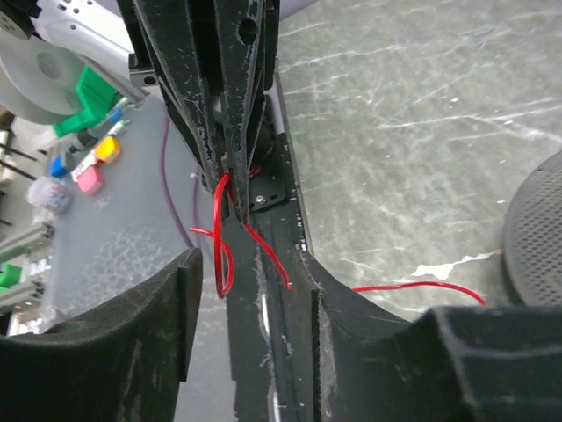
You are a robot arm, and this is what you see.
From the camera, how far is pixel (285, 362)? From where the picture was taken, pixel (285, 362) is about 0.423 m away.
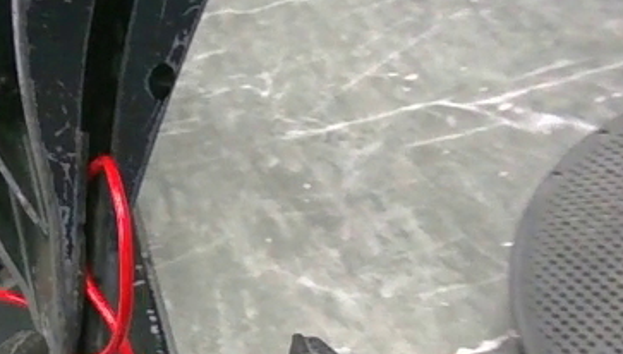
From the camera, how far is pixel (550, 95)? From where the picture was taken, pixel (550, 95) is about 0.484 m away.
